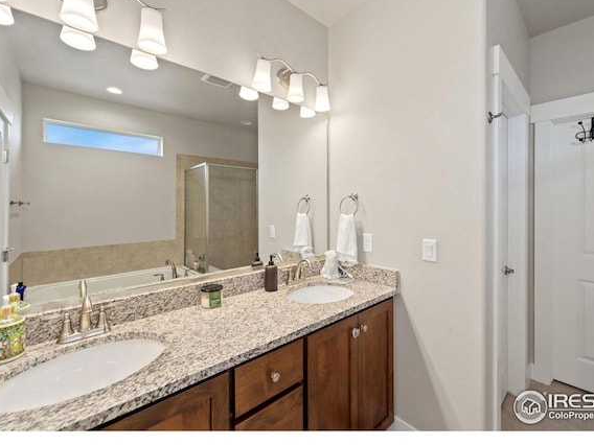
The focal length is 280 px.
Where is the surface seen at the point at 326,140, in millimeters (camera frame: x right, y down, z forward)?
(223, -600, 1998)

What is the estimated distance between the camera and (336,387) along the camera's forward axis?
1.24 m

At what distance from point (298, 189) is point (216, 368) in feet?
4.29

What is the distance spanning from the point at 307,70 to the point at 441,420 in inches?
88.8

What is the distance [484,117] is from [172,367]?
1617 mm

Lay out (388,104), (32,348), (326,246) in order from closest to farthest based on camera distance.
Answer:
1. (32,348)
2. (388,104)
3. (326,246)

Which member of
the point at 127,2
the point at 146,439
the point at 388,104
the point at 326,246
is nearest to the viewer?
the point at 146,439

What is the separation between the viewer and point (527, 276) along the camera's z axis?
203 centimetres

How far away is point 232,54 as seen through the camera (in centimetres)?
154

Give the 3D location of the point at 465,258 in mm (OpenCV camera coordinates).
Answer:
(837, 178, 1328)

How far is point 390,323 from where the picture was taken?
160 cm

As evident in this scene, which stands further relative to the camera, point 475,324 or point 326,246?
point 326,246

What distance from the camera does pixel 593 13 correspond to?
1.77 metres

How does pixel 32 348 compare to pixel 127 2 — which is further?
pixel 127 2

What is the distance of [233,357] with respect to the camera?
89 cm

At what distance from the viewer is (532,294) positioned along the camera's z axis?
208 centimetres

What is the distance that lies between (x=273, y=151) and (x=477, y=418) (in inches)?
71.7

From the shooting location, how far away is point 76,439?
65cm

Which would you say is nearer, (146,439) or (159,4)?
(146,439)

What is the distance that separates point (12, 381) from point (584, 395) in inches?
124

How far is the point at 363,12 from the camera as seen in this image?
1.76 meters

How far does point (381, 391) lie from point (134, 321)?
131 centimetres

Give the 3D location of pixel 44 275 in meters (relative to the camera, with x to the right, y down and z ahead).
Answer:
(-0.97, 0.20, 1.10)
